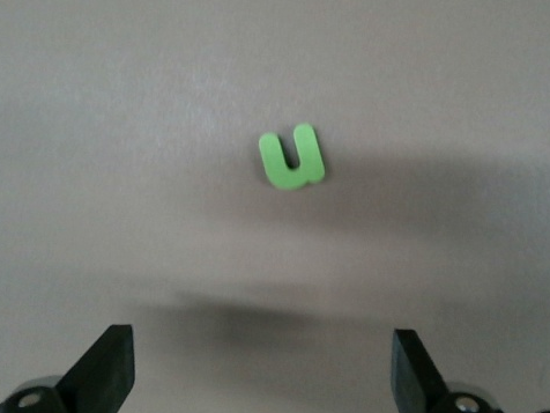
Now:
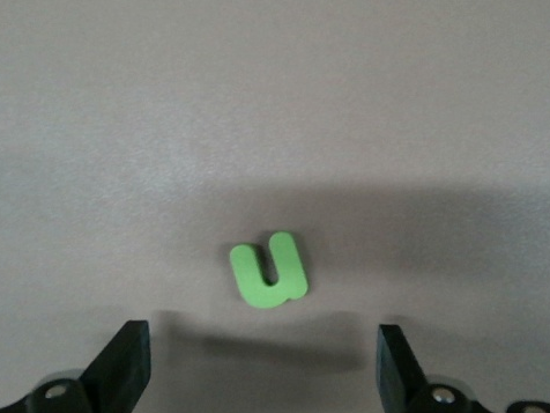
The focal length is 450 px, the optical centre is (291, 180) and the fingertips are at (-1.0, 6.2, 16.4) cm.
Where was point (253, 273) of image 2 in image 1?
[278, 158]
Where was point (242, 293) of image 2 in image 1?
[267, 175]
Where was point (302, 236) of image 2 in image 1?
[321, 130]
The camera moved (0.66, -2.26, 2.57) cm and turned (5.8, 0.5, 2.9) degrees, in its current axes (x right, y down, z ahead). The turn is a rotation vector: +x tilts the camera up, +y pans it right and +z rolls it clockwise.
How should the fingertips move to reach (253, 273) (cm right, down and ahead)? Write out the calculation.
Same point in image 1: (278, 158)
Lens distortion: small
Without the rotation = (278, 158) rotated by (-5.8, -0.5, -2.9) degrees = (274, 204)
Disparity in y = 204 - 273 = -69 px
Pixels from centre = 204 - 180 = 24 px
Depth = (focal length * move down - pixels from centre * move ahead) / disparity = (450 * (-2.26) - 24 * 2.57) / (-69) = (-1017 - 61.68) / (-69) = -1078.68 / (-69) = 15.6 cm
Right of the camera = (x - centre x) * depth / focal length = (253 - 291) * 15.6 / 450 = -1.3 cm
Down from the camera = (y - centre y) * depth / focal length = (273 - 180) * 15.6 / 450 = 3.2 cm
Offset = (right, down, depth) - fingertips = (-1.3, 3.2, 15.6) - (-1.0, 6.2, 16.4) = (-0.3, -3.0, -0.8) cm
Between the fingers? no
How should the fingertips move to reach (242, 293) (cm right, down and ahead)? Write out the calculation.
Same point in image 1: (267, 175)
Lens distortion: small
Without the rotation = (267, 175) rotated by (-5.8, -0.5, -2.9) degrees = (264, 222)
Disparity in y = 222 - 293 = -71 px
Pixels from centre = 222 - 180 = 42 px
Depth = (focal length * move down - pixels from centre * move ahead) / disparity = (450 * (-2.26) - 42 * 2.57) / (-71) = (-1017 - 107.94) / (-71) = -1124.94 / (-71) = 15.8 cm
Right of the camera = (x - centre x) * depth / focal length = (242 - 291) * 15.8 / 450 = -1.7 cm
Down from the camera = (y - centre y) * depth / focal length = (293 - 180) * 15.8 / 450 = 4.0 cm
Offset = (right, down, depth) - fingertips = (-1.7, 4.0, 15.8) - (-1.0, 6.2, 16.4) = (-0.7, -2.2, -0.6) cm
Between the fingers? no
